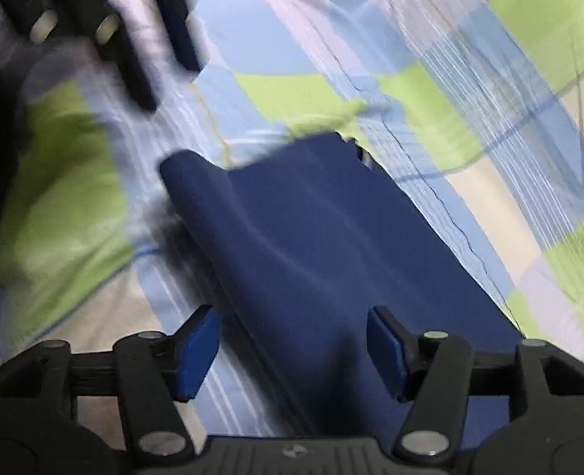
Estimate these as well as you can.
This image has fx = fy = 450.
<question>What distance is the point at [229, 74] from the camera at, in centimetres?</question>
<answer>33.8 cm</answer>
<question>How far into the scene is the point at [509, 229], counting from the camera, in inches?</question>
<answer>21.6 in</answer>
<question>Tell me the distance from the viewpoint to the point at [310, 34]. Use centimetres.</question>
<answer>51.0 cm</answer>
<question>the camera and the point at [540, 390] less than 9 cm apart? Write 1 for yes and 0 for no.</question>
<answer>1</answer>
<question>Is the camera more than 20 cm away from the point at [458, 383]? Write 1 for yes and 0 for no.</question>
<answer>0</answer>
